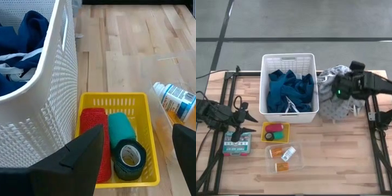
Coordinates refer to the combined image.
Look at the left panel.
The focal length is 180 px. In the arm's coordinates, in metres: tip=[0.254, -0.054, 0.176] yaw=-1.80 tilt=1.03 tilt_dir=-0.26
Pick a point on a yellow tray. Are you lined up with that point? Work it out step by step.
Yellow tray: pixel (142, 133)
Spot straight below the gripper: (126, 187)
Error right in the image ≈ 0.030 m
Error up in the image ≈ 0.091 m
Image right, in the arm's axes = (cos(yaw), sin(yaw)) = (cos(-1.80), sin(-1.80)) = (-0.227, -0.974)
Image up, in the arm's axes = (-sin(yaw), cos(yaw)) = (0.974, -0.227)
Move = error right × image right + error up × image up = 0.030 × (-0.227, -0.974) + 0.091 × (0.974, -0.227) = (0.082, -0.050) m
Goal = tip + move = (0.254, -0.054) + (0.082, -0.050) = (0.336, -0.104) m
Distance to move = √(0.082² + (-0.050)²) = 0.096 m
Lined up (within 0.02 m)? 0.096 ≥ 0.02, so no
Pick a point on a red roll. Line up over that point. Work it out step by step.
Red roll: pixel (92, 117)
Spot straight below the gripper: (126, 187)
Error right in the image ≈ -0.051 m
Error up in the image ≈ 0.094 m
Image right, in the arm's axes = (cos(yaw), sin(yaw)) = (cos(-1.80), sin(-1.80)) = (-0.227, -0.974)
Image up, in the arm's axes = (-sin(yaw), cos(yaw)) = (0.974, -0.227)
Move = error right × image right + error up × image up = -0.051 × (-0.227, -0.974) + 0.094 × (0.974, -0.227) = (0.103, 0.028) m
Goal = tip + move = (0.254, -0.054) + (0.103, 0.028) = (0.357, -0.026) m
Distance to move = √(0.103² + 0.028²) = 0.107 m
Lined up already (within 0.02 m)? 0.107 ≥ 0.02, so no
